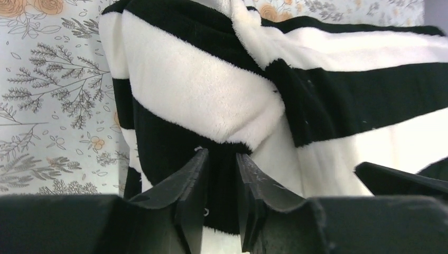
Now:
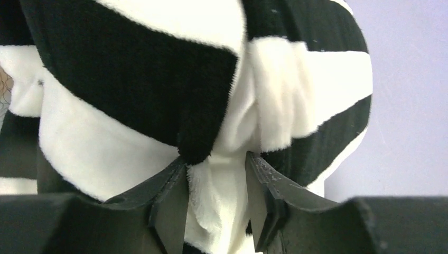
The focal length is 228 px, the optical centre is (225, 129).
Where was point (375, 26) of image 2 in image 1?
out of view
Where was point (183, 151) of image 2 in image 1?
moved
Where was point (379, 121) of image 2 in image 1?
out of view
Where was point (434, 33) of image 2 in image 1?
out of view
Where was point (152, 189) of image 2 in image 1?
on the gripper
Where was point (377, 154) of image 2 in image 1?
out of view
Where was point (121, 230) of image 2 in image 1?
on the gripper
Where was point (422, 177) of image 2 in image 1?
out of view
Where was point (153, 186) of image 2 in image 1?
on the gripper
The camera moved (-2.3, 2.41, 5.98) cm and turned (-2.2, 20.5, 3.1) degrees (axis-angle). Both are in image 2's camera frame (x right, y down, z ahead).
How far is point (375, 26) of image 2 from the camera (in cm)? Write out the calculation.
Same point in image 1: out of view, so can't triangulate
Estimated depth ≈ 63.2 cm
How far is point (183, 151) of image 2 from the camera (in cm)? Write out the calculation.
Same point in image 1: it moved, so can't triangulate
Estimated depth ≈ 12.1 cm
